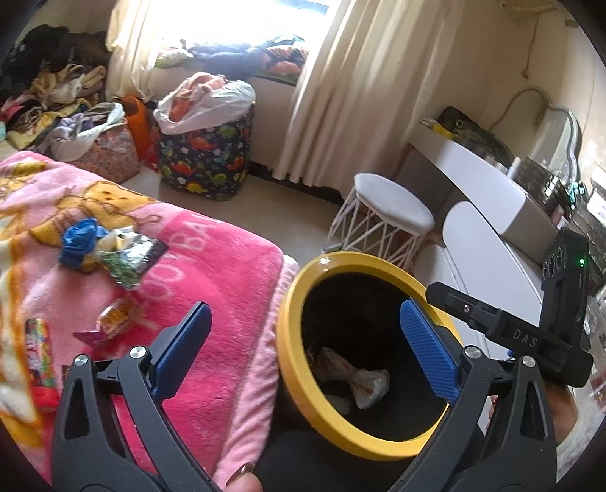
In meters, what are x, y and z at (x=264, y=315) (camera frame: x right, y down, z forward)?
(-0.043, 0.085, 0.253)

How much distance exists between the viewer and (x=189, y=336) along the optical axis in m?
0.084

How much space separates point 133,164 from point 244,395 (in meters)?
1.447

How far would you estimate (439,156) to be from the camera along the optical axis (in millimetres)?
842

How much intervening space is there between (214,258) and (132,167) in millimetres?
1296

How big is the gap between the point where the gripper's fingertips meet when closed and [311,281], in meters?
0.119

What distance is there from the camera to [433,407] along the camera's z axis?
0.207 metres

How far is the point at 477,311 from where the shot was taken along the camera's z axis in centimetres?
11.6

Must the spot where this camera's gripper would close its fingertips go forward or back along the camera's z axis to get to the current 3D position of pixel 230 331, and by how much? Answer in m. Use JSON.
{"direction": "forward", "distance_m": 0.084}

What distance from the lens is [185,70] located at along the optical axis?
41.74 inches

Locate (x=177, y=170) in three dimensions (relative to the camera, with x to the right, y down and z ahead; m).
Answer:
(-0.633, -0.351, 1.015)

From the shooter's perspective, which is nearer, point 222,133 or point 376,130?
point 222,133

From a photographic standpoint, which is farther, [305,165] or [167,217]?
[305,165]

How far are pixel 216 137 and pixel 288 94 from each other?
508mm

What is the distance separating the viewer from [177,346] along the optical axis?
7.4 centimetres

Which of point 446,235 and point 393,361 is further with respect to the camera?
point 446,235

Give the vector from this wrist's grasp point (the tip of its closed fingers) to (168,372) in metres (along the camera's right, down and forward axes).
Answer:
(-0.048, 0.013, -0.067)

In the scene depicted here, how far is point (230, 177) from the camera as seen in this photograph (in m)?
1.127

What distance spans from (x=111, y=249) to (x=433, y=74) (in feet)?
4.687

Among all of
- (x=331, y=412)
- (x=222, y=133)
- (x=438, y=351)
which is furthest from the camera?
(x=222, y=133)

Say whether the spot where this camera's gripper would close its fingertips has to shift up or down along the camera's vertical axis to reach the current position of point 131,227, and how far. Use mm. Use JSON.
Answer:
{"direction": "up", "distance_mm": 51}

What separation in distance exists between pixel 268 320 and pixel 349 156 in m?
1.198

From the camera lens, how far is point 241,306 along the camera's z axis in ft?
0.793

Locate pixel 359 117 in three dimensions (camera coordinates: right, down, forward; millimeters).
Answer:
(304, -660, 1106)

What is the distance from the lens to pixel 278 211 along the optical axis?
1.275m

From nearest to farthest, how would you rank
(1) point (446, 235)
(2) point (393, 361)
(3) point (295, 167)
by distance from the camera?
(2) point (393, 361), (1) point (446, 235), (3) point (295, 167)

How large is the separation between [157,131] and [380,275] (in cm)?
119.1
